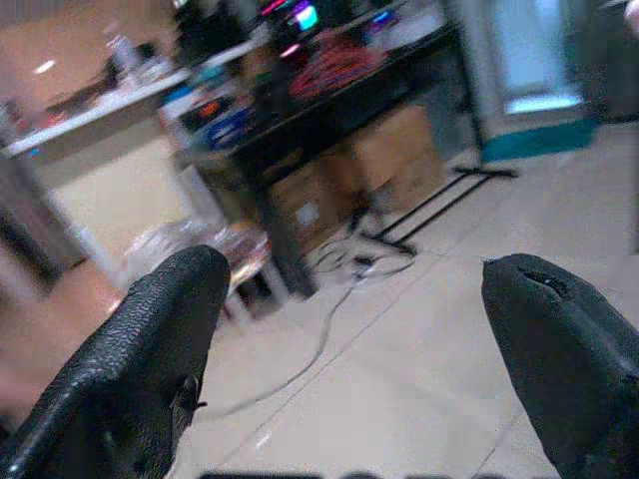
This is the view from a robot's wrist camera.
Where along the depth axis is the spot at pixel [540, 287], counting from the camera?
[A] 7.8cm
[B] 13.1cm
A
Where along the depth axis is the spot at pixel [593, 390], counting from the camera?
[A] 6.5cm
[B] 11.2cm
A
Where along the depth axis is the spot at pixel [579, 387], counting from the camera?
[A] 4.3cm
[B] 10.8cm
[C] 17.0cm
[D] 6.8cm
D
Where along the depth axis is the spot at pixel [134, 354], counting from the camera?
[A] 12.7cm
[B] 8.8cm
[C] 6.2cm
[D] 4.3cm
C
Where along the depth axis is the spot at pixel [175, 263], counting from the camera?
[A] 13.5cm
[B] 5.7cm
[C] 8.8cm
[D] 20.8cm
C
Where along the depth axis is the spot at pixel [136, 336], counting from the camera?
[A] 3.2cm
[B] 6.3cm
B
